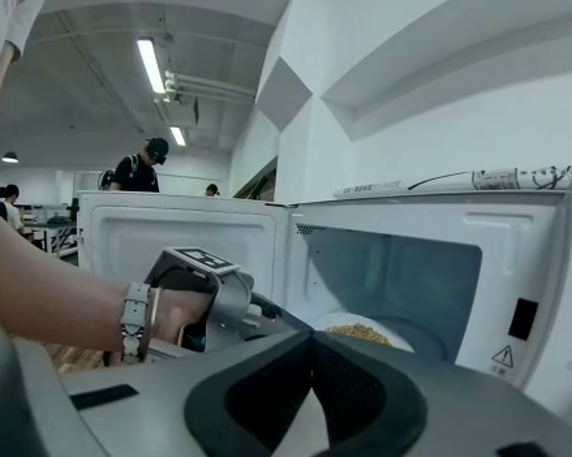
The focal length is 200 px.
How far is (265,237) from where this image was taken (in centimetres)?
33.9

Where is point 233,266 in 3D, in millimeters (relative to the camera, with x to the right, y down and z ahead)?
(-56, 40, 209)

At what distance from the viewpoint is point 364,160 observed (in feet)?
2.221

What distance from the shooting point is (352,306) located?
1.299 feet

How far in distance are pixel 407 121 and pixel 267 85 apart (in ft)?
2.165

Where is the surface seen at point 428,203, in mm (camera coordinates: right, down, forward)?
(102, -19, 120)

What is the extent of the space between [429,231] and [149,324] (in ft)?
0.741

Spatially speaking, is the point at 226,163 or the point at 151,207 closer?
the point at 151,207

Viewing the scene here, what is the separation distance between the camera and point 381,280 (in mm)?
444

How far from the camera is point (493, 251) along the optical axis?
76 mm

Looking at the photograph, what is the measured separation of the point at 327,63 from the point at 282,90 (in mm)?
229

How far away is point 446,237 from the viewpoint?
106 millimetres

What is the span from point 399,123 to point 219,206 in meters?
0.582

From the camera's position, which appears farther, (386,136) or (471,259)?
(386,136)

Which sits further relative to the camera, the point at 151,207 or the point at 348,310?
the point at 348,310

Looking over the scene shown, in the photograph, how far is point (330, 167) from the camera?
28.23 inches

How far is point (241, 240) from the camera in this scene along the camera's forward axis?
1.089 ft
